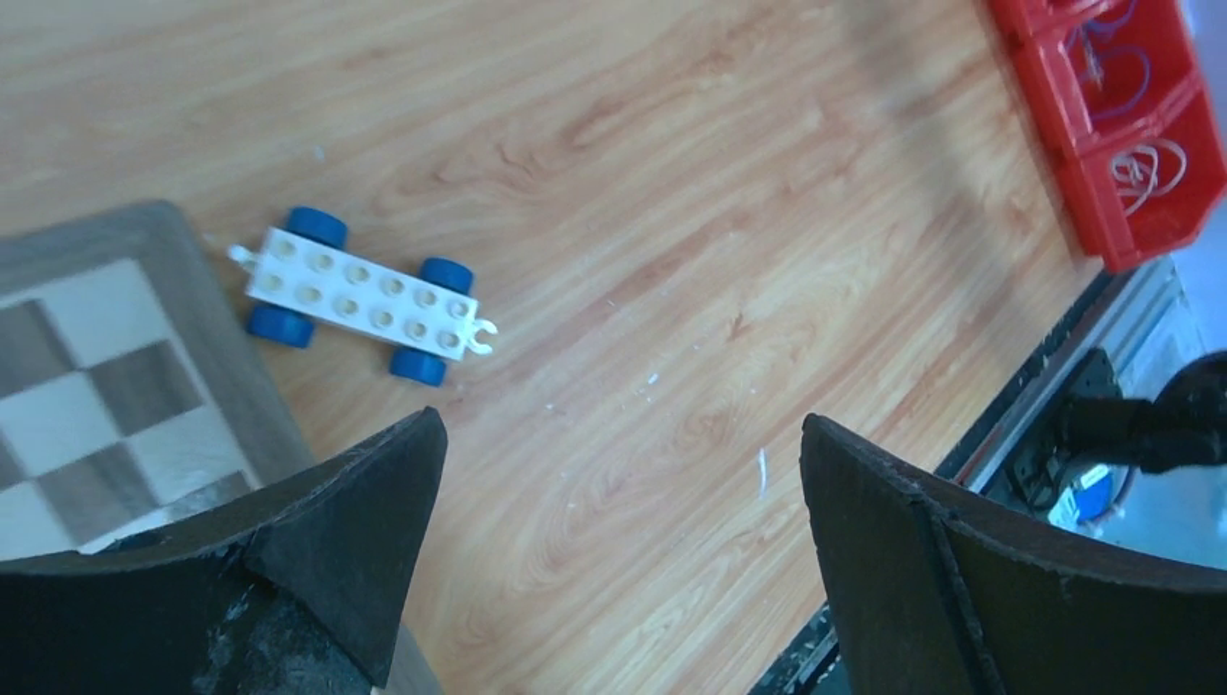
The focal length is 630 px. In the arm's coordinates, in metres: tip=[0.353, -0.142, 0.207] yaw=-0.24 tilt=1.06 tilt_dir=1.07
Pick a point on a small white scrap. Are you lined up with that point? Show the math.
Small white scrap: pixel (764, 448)
Where the gripper would land if it went straight down: (452, 423)
Offset right in the picture ≈ 0.212 m
Offset up in the picture ≈ -0.014 m
Picture right, in the arm's axes = (cos(yaw), sin(yaw)) = (cos(-0.24), sin(-0.24)) = (0.971, -0.238)
Picture up, in the arm's axes = (-sin(yaw), cos(yaw)) = (0.238, 0.971)
Move = offset right × picture right + offset up × picture up = 0.212 × (0.971, -0.238) + (-0.014) × (0.238, 0.971) = (0.203, -0.064) m
Goal = tip + move = (0.353, -0.142) + (0.203, -0.064) = (0.556, -0.206) m
Length of the move = √(0.203² + (-0.064)²) = 0.213 m
Lined up (within 0.02 m)? 0.213 ≥ 0.02, so no
